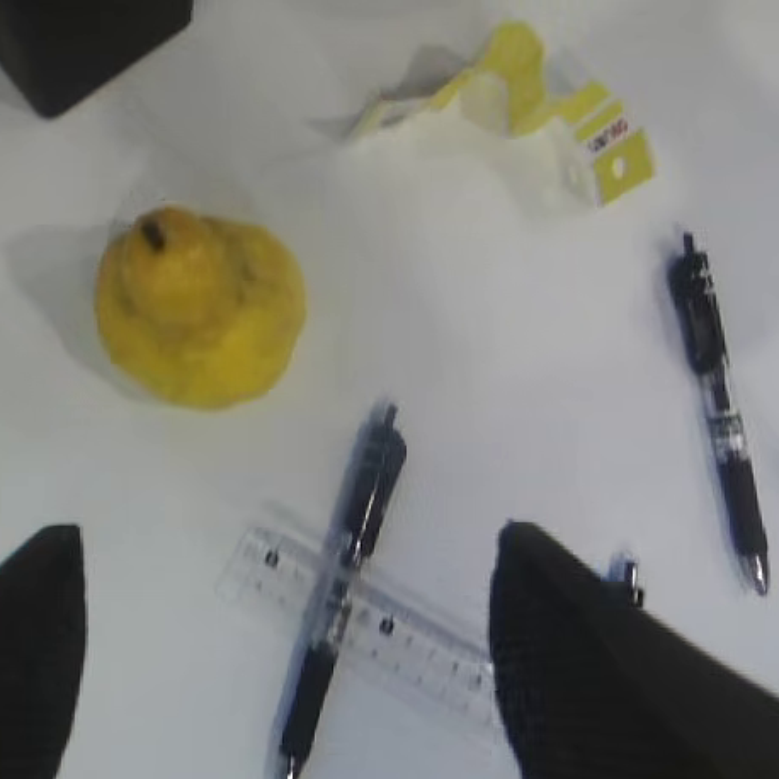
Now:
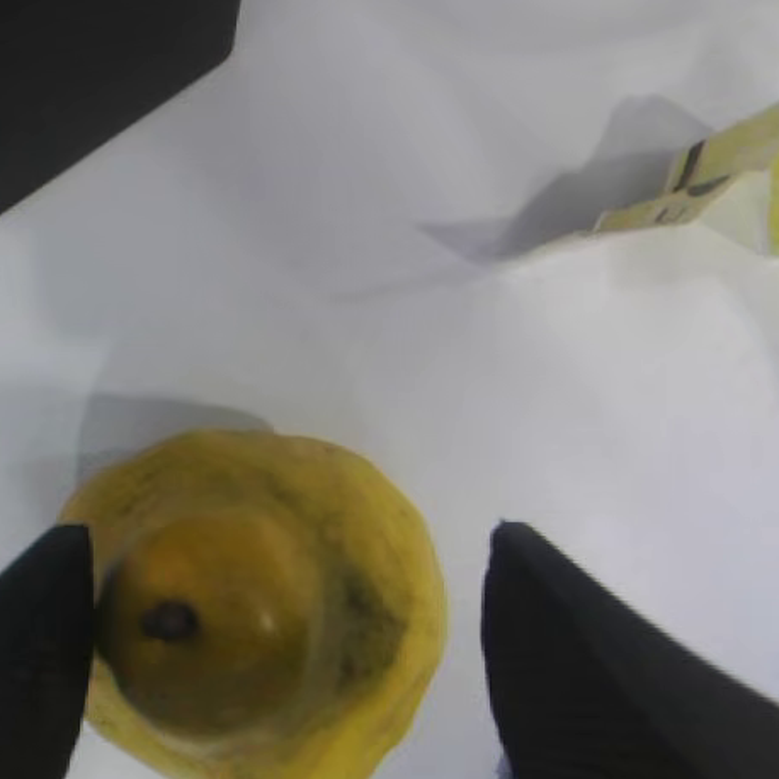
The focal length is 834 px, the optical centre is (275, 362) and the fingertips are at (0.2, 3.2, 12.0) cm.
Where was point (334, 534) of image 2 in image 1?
[237, 246]
